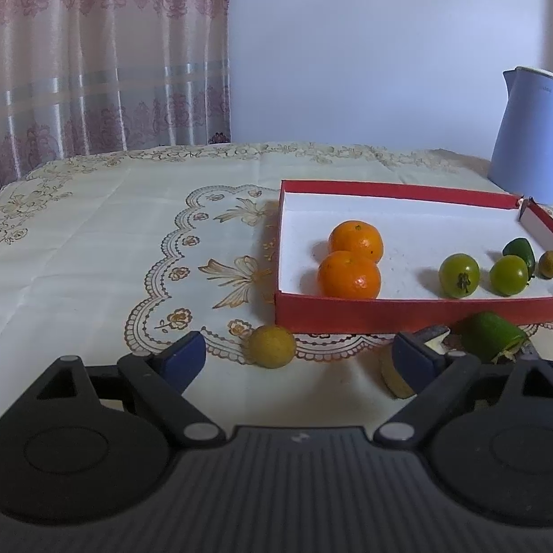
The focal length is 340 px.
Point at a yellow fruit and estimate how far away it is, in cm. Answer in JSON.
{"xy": [272, 346], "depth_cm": 17.7}
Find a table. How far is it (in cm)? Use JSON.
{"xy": [85, 249], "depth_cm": 27.8}
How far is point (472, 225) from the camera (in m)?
0.347
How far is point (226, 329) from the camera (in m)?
0.208
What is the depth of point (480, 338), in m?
0.183
